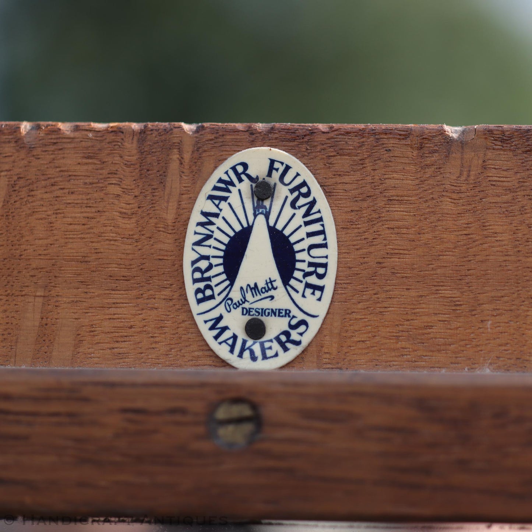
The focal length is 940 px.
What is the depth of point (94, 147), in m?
0.189
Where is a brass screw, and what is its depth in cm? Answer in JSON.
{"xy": [234, 423], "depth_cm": 12.6}
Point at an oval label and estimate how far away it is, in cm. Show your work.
Location: (259, 259)
Opposite edges: (254, 367), (264, 147)
Size in pixels = sqrt((264 - 254)^2 + (367 - 147)^2) = 220 px
True size ≈ 4.2 cm
Depth = focal length * true size / size in pixels = 940 * 4.2 / 220 = 17.9 cm
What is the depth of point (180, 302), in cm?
18.3
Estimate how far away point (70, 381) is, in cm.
12.7
